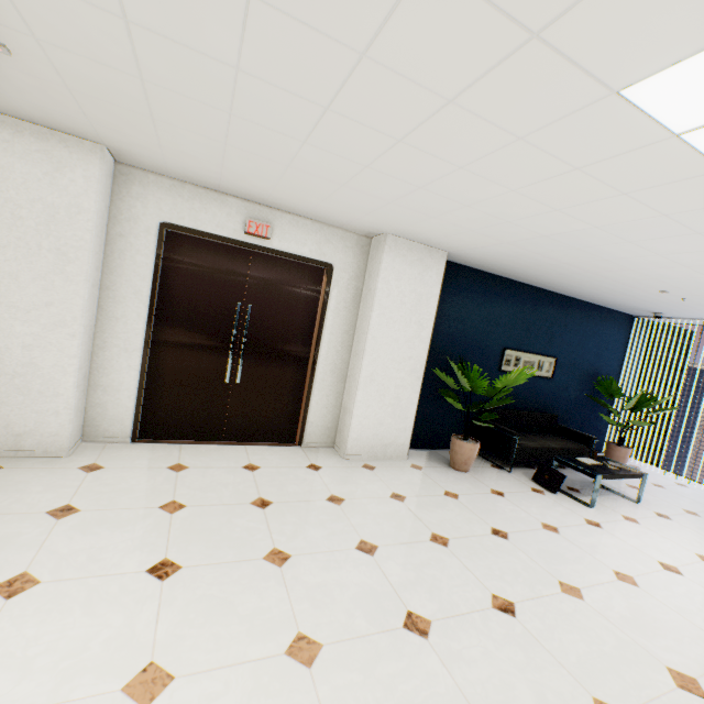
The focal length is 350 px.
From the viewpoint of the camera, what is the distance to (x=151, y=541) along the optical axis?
2541mm

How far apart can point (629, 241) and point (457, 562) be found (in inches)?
129

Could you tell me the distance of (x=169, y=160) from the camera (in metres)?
3.31

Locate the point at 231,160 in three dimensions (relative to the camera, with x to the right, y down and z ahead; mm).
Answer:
(-1043, -1661, 3047)

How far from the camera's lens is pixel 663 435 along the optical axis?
221 feet

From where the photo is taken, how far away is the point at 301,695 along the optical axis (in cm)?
170

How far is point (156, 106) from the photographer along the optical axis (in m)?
2.37

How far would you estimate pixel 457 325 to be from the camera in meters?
5.62

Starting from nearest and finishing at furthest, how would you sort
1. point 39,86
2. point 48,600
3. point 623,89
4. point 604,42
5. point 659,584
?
point 604,42 < point 623,89 < point 48,600 < point 39,86 < point 659,584

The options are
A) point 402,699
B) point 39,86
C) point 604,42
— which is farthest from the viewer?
point 39,86

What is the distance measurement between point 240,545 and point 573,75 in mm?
3402

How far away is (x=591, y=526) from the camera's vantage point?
4059mm

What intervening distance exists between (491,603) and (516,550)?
2.98ft

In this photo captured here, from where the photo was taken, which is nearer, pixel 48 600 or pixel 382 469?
pixel 48 600

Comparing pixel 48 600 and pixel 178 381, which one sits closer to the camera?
pixel 48 600

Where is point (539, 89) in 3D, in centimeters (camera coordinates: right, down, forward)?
(85, -120, 160)

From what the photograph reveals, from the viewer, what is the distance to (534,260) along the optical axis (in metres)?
4.48

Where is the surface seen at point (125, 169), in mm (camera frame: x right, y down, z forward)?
(-2354, -1896, 3666)

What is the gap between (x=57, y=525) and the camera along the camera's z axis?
2537mm

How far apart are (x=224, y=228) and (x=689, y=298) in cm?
639

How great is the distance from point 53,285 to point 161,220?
1.22 m

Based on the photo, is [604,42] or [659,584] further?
[659,584]

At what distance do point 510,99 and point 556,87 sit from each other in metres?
0.20
